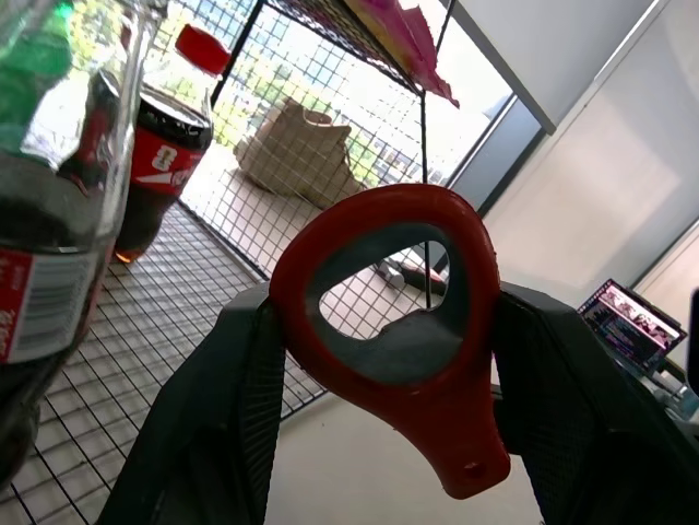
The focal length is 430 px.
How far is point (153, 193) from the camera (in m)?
0.257
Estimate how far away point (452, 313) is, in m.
0.091
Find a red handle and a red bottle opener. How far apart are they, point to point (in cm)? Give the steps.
Red handle: pixel (442, 412), depth ≈ 9.2 cm
Red bottle opener: pixel (421, 374), depth ≈ 8.9 cm
Gap across the image ≈ 1.0 cm
Depth gap = 9.2 − 8.9 = 0.3 cm
Total distance = √(gap across the image² + depth gap²) = √(1.0² + 0.3²) = 1.0 cm
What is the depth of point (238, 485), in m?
0.063
